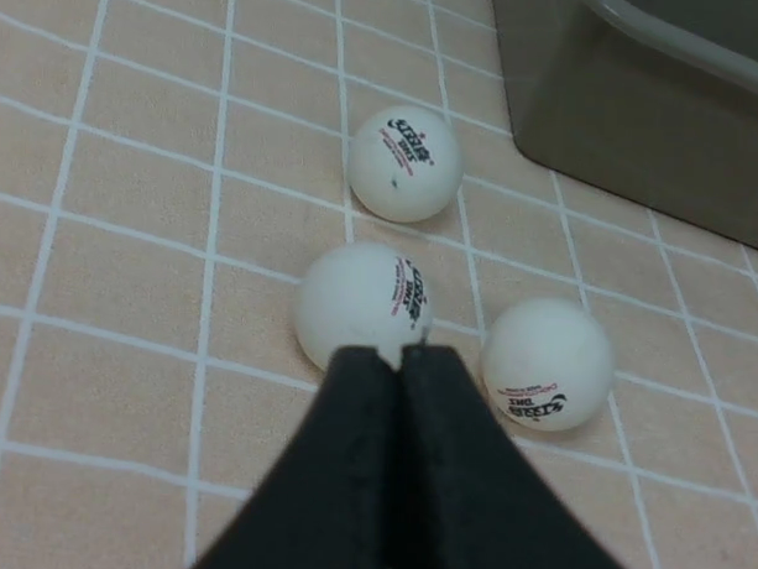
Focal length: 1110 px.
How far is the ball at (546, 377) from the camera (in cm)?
33.0
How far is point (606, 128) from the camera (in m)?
0.435
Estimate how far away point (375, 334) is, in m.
0.304
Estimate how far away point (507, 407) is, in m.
0.337
